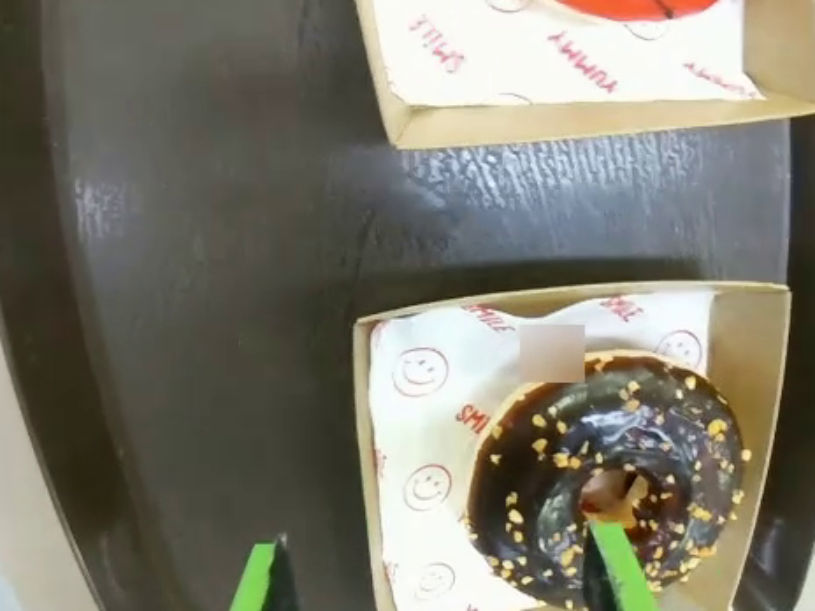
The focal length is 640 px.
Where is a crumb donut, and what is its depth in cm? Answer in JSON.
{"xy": [636, 446], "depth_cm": 18.2}
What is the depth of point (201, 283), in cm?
19.4
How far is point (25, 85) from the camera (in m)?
0.16
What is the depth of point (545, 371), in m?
0.20
